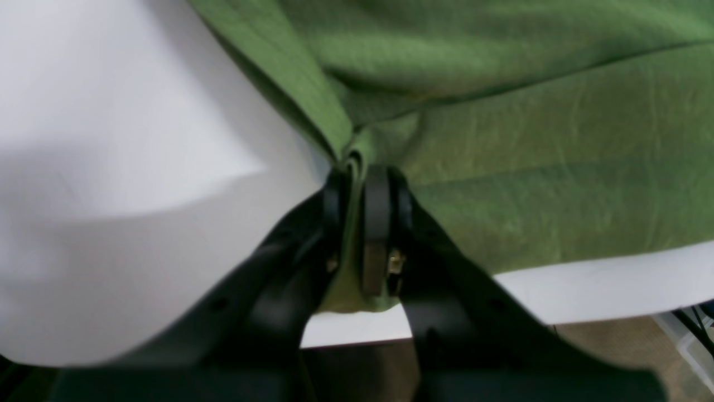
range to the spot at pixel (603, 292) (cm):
12
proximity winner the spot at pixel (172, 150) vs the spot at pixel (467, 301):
spot at pixel (467, 301)
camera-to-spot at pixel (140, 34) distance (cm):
11
